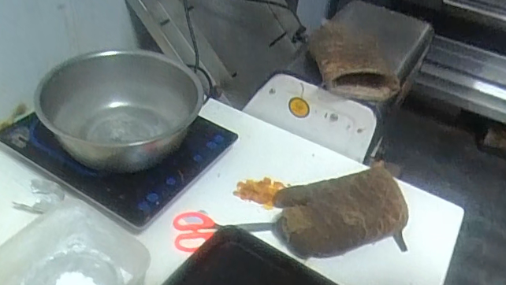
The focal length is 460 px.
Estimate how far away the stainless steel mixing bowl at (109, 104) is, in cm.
80.5
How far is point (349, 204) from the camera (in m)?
0.783
